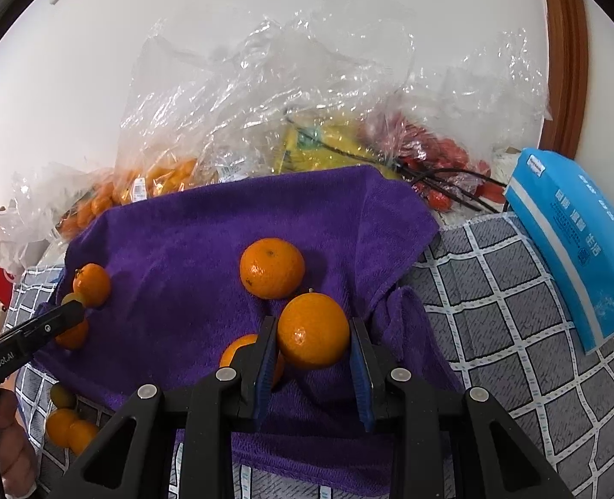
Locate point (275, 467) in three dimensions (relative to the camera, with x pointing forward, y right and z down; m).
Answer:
(0.096, -0.017, 0.106)

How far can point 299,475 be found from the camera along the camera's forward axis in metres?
0.09

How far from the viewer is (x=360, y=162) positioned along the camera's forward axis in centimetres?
23.2

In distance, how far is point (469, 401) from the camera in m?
0.06

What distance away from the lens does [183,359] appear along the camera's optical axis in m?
0.15

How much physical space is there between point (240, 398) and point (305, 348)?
0.115 feet

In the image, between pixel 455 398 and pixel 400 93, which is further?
pixel 400 93

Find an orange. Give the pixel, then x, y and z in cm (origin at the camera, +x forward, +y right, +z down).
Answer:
(312, 330), at (9.9, 0.2, 3.2)

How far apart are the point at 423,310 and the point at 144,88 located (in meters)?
0.38

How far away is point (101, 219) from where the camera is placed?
260 mm

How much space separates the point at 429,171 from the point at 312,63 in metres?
0.15

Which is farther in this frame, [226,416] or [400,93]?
[400,93]

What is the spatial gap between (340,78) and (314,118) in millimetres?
49

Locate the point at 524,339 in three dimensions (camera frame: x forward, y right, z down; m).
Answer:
(0.112, 0.132, 0.054)

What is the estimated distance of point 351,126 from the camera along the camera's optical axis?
0.22 m

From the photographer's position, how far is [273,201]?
231 millimetres

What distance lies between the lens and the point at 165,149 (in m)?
0.30
